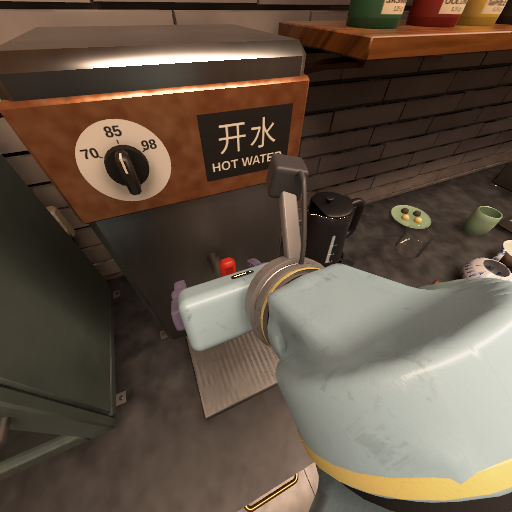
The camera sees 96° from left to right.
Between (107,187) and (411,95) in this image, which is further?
(411,95)

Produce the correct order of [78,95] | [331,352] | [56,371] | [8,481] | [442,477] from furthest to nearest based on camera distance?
[8,481] → [56,371] → [78,95] → [331,352] → [442,477]

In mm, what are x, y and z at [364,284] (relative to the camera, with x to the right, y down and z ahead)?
(50, 13, 105)

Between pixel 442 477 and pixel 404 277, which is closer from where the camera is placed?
pixel 442 477

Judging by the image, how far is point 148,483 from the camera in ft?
1.37

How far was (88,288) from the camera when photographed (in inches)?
21.09

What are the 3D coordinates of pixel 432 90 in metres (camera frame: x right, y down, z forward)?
(0.550, -0.515, 0.709)

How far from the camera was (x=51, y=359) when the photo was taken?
0.35 metres

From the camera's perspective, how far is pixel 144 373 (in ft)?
1.76

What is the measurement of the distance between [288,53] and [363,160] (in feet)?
2.17

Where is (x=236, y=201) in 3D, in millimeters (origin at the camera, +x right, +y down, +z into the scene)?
(-30, -85, 354)

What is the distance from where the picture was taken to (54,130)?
20.9 cm

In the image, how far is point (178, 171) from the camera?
0.923 feet

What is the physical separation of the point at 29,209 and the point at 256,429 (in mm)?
605

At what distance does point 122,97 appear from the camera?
0.698ft

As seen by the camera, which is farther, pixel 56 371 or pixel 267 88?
pixel 56 371

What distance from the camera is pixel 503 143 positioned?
1113mm

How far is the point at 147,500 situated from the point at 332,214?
27.29 inches

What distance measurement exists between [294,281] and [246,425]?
48.6 cm

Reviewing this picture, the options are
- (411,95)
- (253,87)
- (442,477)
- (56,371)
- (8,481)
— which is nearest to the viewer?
(442,477)

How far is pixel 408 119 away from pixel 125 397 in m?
1.14

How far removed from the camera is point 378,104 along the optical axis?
26.36 inches

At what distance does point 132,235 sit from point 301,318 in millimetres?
303
